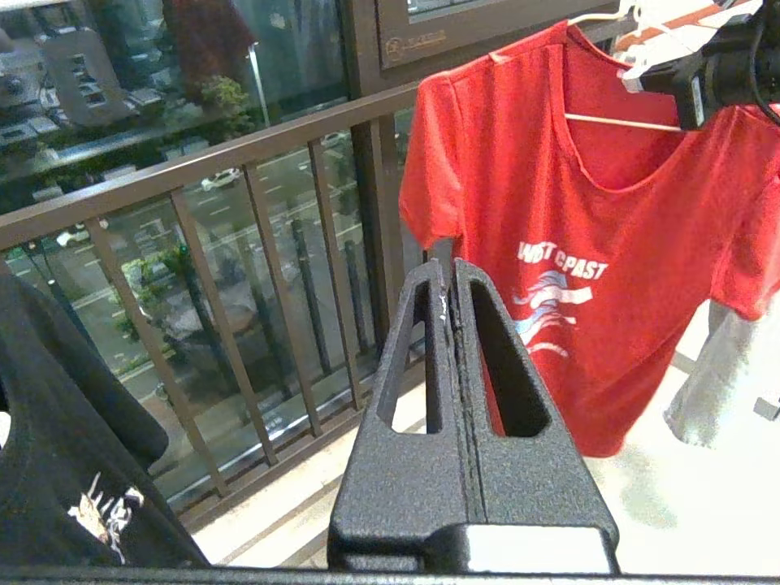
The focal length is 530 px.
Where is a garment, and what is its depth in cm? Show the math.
Position in the image: (609, 211)
Endpoints: (472, 62), (701, 303)
Apparent size = √((701 - 472)² + (303 - 62)²) = 332 px
Actual size ≈ 41.7 cm
Depth = focal length × actual size / apparent size = 530 × 41.7 / 332 = 66.6 cm
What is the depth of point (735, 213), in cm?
61.1
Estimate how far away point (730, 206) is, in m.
0.608
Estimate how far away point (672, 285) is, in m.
0.674
